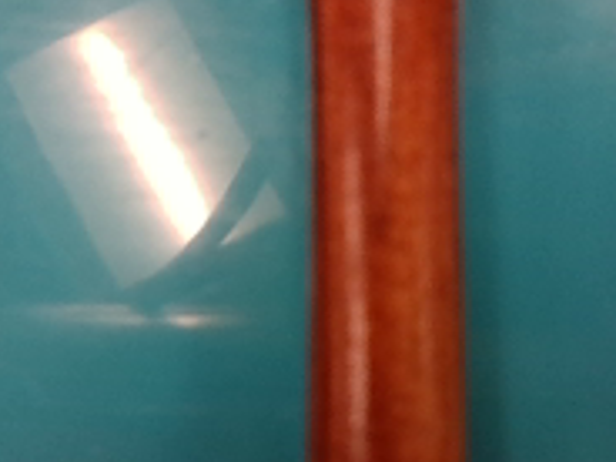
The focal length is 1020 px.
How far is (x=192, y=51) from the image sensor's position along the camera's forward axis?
68 millimetres

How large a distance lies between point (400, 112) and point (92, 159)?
2.1 cm

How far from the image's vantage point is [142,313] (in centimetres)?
6.8

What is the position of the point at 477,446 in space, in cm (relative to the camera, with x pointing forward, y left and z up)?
(6.9, -1.1, -1.5)

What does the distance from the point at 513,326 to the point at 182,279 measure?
0.022 m

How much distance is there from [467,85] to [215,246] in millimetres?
20

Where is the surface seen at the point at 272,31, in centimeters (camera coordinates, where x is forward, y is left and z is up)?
(6.8, 0.2, 1.3)

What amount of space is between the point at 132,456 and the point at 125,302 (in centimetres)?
1.0

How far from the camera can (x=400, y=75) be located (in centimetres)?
6.3

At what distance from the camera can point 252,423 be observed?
0.068 meters

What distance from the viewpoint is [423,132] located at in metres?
0.064

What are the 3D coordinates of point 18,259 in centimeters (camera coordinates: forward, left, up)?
(6.9, 1.9, -0.2)

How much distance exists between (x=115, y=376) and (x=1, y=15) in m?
0.025

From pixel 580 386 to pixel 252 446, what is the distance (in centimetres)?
2.2

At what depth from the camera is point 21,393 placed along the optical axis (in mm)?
69

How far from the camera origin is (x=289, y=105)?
0.223 feet

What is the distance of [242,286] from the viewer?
0.068 m

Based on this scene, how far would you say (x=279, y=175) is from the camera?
68 millimetres
